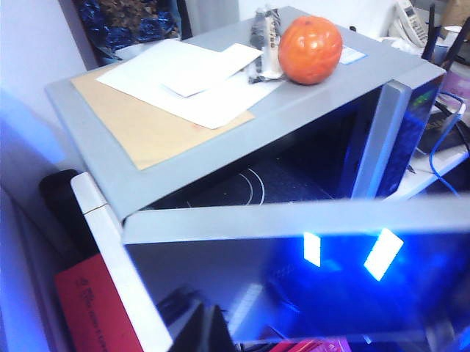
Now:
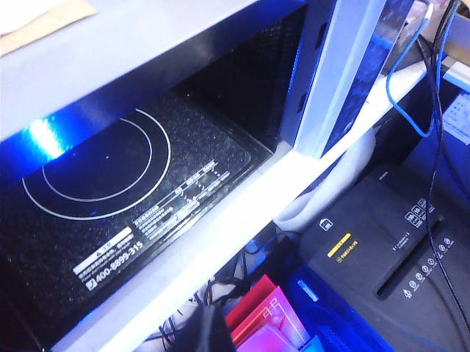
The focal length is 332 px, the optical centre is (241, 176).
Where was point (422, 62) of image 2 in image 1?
[464, 145]
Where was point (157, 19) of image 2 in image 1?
[281, 121]
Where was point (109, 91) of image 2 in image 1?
[261, 149]
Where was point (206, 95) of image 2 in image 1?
[290, 159]
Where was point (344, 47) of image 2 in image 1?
[382, 133]
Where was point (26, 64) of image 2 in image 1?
[231, 138]
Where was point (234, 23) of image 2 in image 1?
[315, 122]
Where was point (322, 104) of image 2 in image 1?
[370, 168]
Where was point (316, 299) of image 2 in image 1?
[371, 342]
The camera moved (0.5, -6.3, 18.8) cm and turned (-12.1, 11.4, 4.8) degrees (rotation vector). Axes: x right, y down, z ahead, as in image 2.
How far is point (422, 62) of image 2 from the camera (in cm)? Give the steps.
In image 1: (464, 145)
Lens distortion: small
Corrected for the turn = (464, 145) rotated by (12.1, -11.4, -4.8) degrees = (380, 64)
Shift in x = 380 - 422 = -42 px
Pixels from centre = 380 - 241 = 139 px
Depth = (focal length · move right - pixels from centre · move ahead) / shift = (332 · 0.5 - 139 · 18.8) / (-42) = (166 - 2613.2) / (-42) = -2447.2 / (-42) = 58.3 cm
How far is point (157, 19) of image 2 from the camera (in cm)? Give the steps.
In image 1: (281, 121)
Lens distortion: small
Corrected for the turn = (281, 121) rotated by (12.1, -11.4, -4.8) degrees = (207, 45)
Shift in x = 207 - 157 = 50 px
Pixels from centre = 207 - 241 = -34 px
Depth = (focal length · move right - pixels from centre · move ahead) / shift = (332 · 0.5 - (-34) · 18.8) / 50 = (166 - (-639.2)) / 50 = 805.2 / 50 = 16.1 cm
